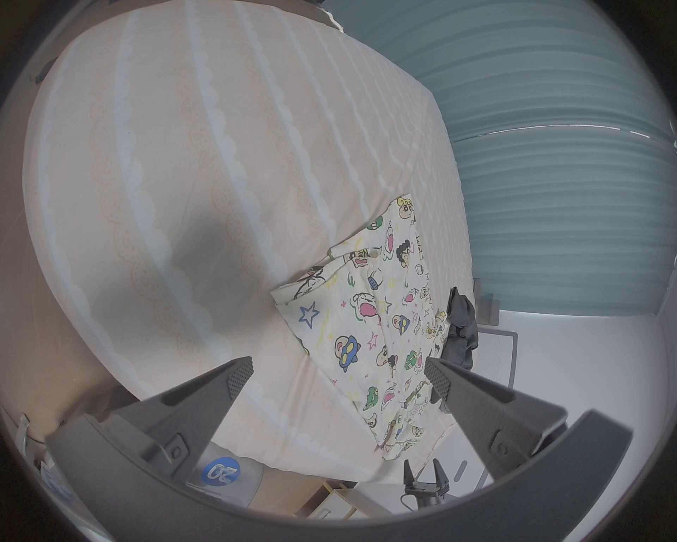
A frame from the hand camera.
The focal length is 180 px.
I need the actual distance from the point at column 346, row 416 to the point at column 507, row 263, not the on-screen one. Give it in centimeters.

185.1 cm

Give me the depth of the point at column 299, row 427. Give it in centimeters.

17.7 cm

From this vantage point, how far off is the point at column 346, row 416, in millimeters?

235 mm

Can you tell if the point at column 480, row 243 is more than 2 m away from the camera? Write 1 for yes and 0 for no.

0

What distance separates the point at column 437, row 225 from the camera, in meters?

0.524 m

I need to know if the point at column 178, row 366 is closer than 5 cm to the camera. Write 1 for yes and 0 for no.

0

